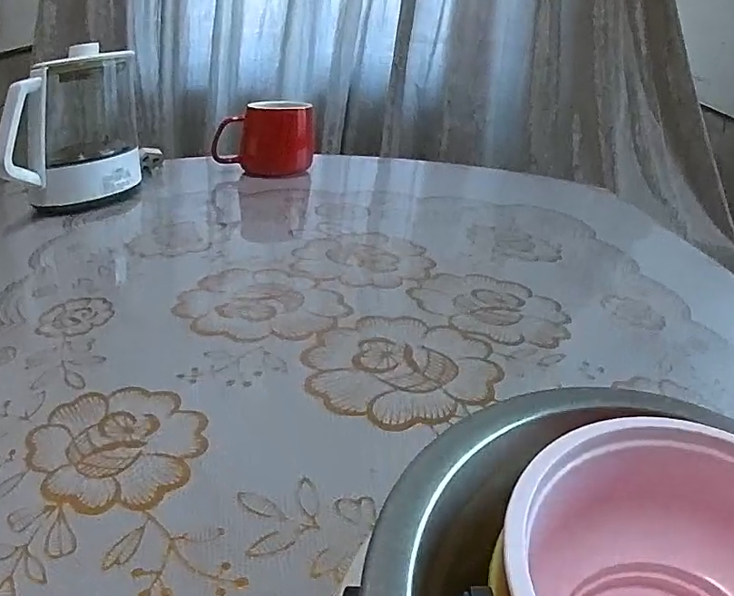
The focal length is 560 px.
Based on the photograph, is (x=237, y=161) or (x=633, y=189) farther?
(x=633, y=189)

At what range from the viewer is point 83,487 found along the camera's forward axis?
0.20m

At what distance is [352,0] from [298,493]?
68.67 inches

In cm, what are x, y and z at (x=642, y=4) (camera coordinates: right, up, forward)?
(88.1, 109.3, 158.3)

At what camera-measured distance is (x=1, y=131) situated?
45.7cm

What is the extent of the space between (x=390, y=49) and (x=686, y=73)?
100.1 cm

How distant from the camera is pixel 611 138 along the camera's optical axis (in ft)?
5.44

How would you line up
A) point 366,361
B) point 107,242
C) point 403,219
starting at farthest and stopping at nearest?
point 403,219 → point 107,242 → point 366,361

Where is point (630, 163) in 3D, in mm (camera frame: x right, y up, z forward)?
(848, 498, 1698)

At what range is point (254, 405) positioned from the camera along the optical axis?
10.29 inches

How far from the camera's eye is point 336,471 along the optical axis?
0.736 ft

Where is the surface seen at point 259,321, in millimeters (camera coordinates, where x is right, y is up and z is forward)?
(-65, -13, 339)

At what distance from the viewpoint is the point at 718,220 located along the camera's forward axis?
1810mm

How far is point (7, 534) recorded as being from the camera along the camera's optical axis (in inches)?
6.88

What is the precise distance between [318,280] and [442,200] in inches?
10.88

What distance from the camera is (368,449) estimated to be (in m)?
0.24

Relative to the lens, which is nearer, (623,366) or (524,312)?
(623,366)

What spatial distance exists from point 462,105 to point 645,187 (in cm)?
66.9

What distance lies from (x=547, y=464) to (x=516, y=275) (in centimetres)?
33.9

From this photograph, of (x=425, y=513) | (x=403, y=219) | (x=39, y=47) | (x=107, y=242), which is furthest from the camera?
(x=39, y=47)

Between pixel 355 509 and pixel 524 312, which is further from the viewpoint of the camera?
pixel 524 312

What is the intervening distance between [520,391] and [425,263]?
17.7cm

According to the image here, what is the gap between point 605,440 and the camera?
0.453 feet
